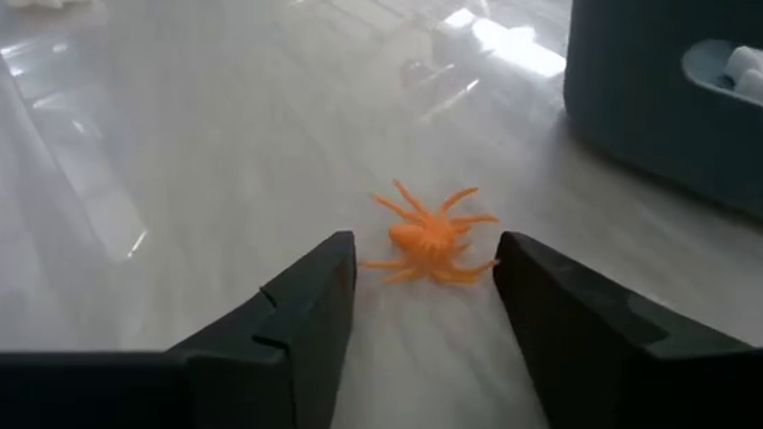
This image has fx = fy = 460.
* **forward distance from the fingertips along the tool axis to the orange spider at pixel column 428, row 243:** 0.7 cm
